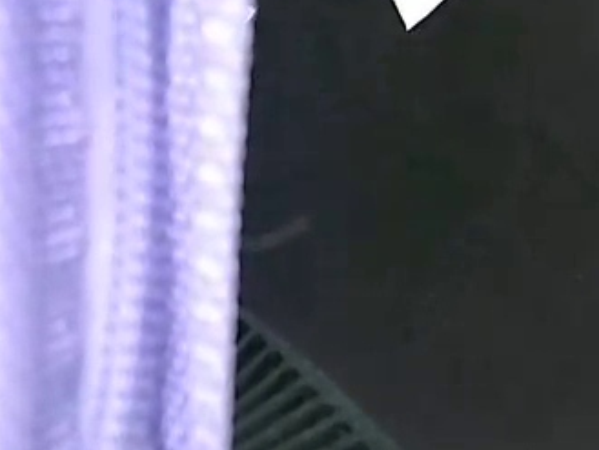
Question: distance between the point at (308, 79) and the point at (437, 144) in millimeters? Use a full sentence.
Answer: The direct distance between the point at (308, 79) and the point at (437, 144) works out to 56 millimetres.

Question: How much distance separates the camera from the point at (536, 99) in millimeters? Use a full sentence.
Answer: The depth of the point at (536, 99) is 323 millimetres.

Question: distance between the point at (377, 35) and the point at (594, 97) in millimeters? Reply in plain English.
Answer: Straight-line distance, the point at (377, 35) to the point at (594, 97): 93 millimetres.

Question: Estimate the distance between the camera and the point at (110, 396). [millimeters] Use a full sentence.
Answer: The estimated depth of the point at (110, 396) from the camera is 91 millimetres.

Question: Estimate, in the real 3D scene, the distance from the point at (507, 95) to the point at (110, 396). [millimeters] Use a full sentence.
Answer: The 3D distance between the point at (507, 95) and the point at (110, 396) comes to 257 millimetres.

Question: For this image, determine the depth of the point at (377, 35). [millimeters] Use a full sentence.
Answer: As far as I can tell, the point at (377, 35) is 298 millimetres from the camera.

